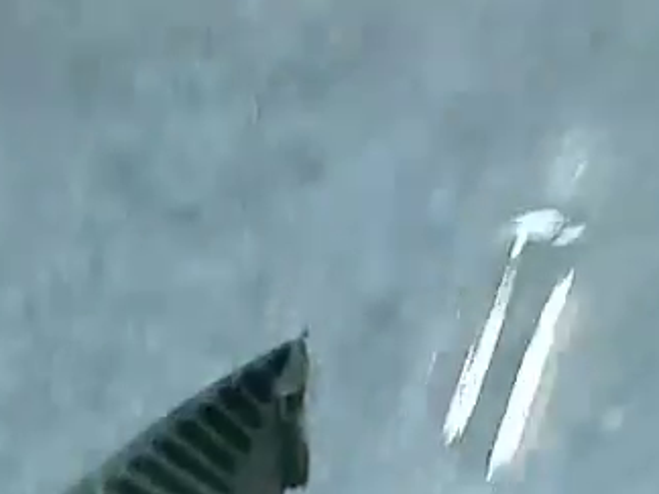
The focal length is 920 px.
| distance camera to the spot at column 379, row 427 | 256mm |
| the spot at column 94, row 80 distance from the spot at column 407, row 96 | 104mm |
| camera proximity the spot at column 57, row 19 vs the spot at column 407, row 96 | The spot at column 407, row 96 |
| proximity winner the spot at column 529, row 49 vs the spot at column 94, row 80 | The spot at column 529, row 49 |
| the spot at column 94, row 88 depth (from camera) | 294mm |
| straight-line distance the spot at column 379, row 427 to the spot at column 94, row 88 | 139mm |
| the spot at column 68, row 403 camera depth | 290mm |
